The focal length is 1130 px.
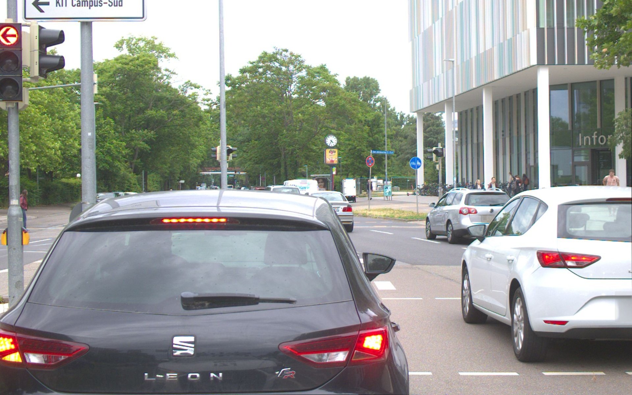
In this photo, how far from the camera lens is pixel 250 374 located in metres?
4.04

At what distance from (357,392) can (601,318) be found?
14.5ft

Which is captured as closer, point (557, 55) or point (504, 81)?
point (557, 55)

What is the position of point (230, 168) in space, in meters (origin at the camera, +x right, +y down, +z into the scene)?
(-3.10, -0.92, 42.03)

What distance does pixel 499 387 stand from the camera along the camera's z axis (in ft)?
27.3

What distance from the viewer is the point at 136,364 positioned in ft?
13.3

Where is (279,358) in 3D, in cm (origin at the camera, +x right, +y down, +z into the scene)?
(-13, 60, 410)

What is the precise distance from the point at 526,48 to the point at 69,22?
185 ft

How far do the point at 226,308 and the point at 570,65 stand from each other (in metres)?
65.6

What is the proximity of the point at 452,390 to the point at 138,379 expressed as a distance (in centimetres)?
453

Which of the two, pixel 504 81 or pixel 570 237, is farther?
pixel 504 81

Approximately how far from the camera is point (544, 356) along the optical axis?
8.65 m

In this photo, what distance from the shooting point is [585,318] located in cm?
811

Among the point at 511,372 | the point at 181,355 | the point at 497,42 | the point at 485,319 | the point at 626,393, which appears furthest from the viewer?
the point at 497,42

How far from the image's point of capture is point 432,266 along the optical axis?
21.1 meters

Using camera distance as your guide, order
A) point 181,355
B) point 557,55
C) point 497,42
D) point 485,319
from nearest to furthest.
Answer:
1. point 181,355
2. point 485,319
3. point 557,55
4. point 497,42

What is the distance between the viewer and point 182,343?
4078 millimetres

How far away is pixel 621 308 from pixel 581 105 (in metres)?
73.0

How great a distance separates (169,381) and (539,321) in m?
5.27

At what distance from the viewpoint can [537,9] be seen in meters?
66.5

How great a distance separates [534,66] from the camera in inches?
2668

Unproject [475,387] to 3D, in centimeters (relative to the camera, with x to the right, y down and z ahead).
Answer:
(119, 142, 833)
